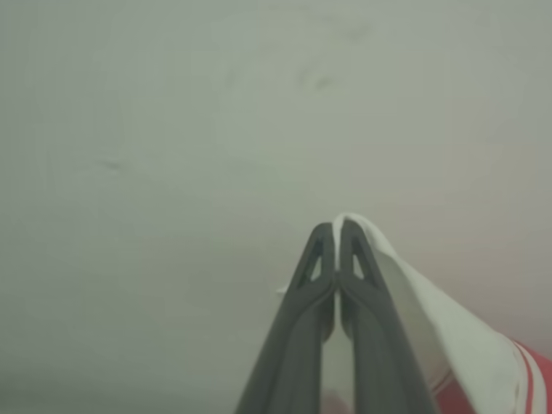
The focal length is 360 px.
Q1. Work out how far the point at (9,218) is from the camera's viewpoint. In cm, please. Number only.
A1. 28.3

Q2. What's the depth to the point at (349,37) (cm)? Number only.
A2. 21.3

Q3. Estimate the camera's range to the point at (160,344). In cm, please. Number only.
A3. 31.0

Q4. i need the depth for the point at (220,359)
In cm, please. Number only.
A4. 31.0

